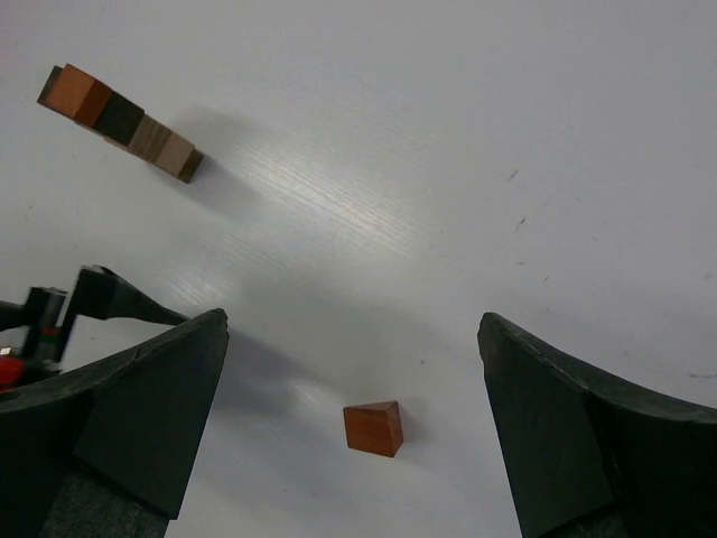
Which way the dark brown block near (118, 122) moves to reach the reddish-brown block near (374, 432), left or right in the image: right.
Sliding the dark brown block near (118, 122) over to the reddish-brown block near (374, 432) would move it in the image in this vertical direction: down.
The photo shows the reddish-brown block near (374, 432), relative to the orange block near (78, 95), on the right.
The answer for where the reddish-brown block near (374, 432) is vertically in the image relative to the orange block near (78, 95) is down.
